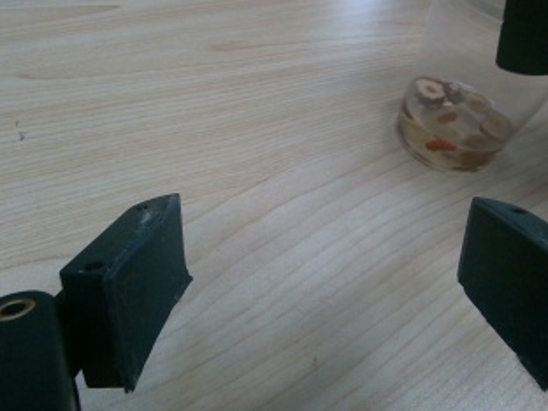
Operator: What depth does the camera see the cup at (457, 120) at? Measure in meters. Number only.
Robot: 0.162
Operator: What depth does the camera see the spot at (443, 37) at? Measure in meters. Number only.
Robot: 0.150
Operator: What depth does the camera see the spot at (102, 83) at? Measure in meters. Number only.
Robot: 0.181
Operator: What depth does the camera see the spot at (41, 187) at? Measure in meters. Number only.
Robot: 0.143
